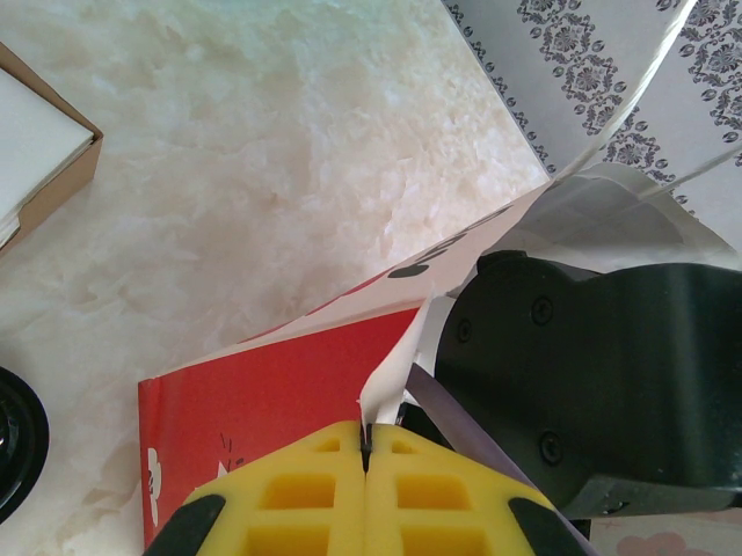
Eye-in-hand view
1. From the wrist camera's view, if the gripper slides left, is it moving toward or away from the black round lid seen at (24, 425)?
Toward
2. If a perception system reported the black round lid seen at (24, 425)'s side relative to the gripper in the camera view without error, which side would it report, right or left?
Left
